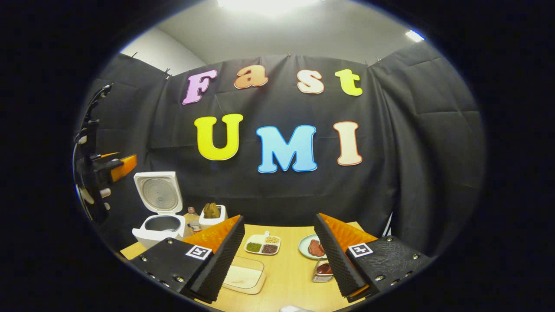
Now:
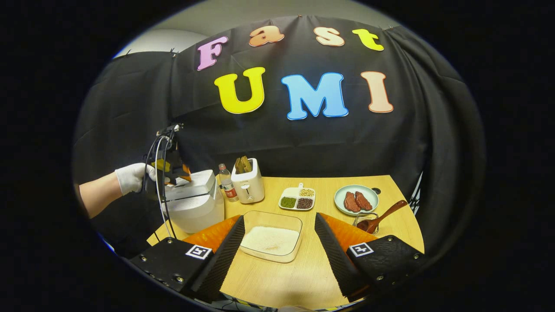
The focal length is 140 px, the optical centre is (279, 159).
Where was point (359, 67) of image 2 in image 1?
[333, 117]
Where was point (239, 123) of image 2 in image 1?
[212, 167]
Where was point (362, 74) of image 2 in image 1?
[335, 126]
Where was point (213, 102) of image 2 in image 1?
[191, 143]
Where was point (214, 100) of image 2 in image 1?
[192, 141]
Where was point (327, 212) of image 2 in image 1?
[291, 257]
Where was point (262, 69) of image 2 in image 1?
[241, 117]
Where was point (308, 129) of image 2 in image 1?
[277, 182]
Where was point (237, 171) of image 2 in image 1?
[205, 216]
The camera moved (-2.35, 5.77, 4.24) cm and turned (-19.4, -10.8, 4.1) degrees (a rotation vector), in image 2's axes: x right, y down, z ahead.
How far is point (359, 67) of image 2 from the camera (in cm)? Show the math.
Match in image 1: (333, 117)
Lens distortion: too large to triangulate
Estimated depth ≈ 55.1 cm
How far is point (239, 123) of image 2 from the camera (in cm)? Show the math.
Match in image 1: (212, 167)
Lens distortion: too large to triangulate
Estimated depth ≈ 78.9 cm
